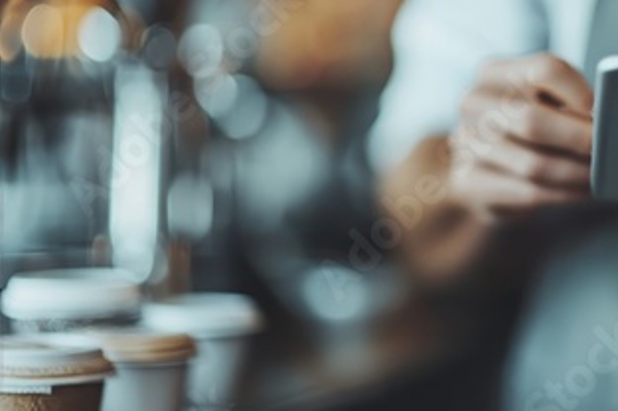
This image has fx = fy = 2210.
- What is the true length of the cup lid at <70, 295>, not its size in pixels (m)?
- about 0.09m
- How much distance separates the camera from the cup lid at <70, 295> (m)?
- about 1.46m
